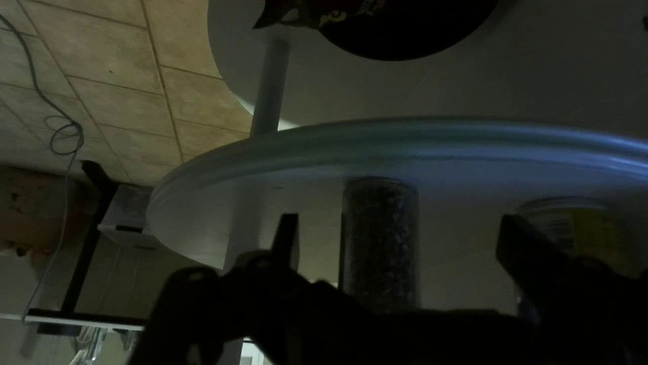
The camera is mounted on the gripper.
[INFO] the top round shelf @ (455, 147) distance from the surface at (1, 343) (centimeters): 286
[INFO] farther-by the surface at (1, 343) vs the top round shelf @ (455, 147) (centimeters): 193
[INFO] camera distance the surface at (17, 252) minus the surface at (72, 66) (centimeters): 81
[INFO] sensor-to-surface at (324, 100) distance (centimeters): 57
